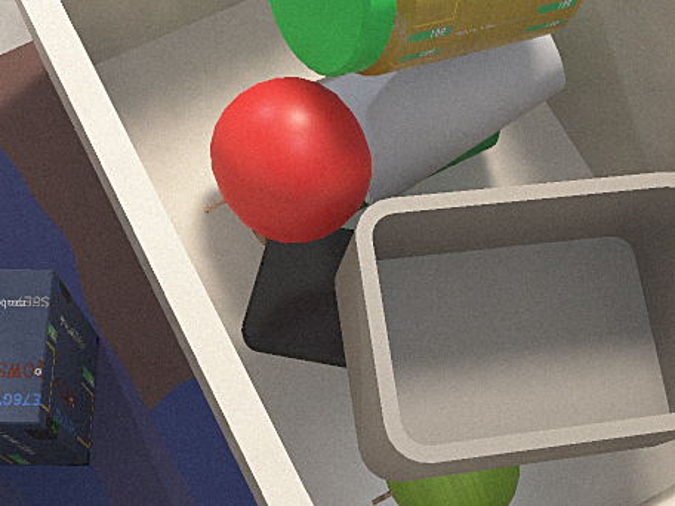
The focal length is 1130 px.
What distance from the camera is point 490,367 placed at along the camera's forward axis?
1.664 feet

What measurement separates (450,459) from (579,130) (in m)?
0.264

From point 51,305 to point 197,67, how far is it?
213 millimetres

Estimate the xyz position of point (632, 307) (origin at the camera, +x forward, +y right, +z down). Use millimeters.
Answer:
(524, 137, 25)

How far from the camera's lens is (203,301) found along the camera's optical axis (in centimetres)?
37.9

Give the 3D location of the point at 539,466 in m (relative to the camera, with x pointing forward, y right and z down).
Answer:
(0.580, 0.104, 0.110)

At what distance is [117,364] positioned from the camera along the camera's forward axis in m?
0.595

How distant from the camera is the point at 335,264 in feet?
1.804

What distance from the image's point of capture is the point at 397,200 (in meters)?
0.452

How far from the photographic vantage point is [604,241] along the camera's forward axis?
0.532 meters

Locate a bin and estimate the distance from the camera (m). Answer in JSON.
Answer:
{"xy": [536, 324], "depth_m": 0.516}

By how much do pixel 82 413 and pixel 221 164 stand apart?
0.573 feet

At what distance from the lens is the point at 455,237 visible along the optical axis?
49.7 centimetres

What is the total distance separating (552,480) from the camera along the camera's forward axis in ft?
1.895

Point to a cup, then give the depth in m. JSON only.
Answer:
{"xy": [444, 108], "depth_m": 0.502}
